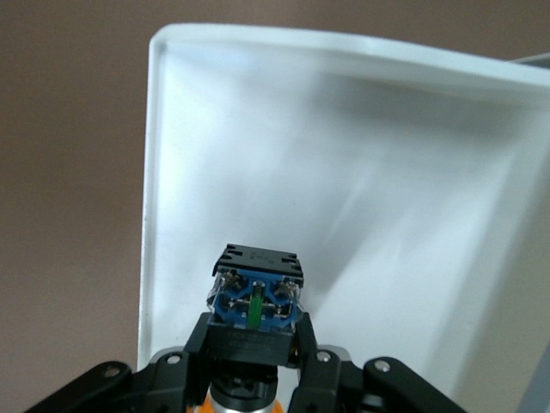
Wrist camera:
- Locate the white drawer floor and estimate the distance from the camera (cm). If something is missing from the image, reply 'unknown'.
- (387,172), 23.9 cm
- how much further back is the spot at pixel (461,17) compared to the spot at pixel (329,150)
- 10.8 cm
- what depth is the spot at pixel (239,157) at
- 23.5 cm
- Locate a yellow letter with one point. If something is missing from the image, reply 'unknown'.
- unknown
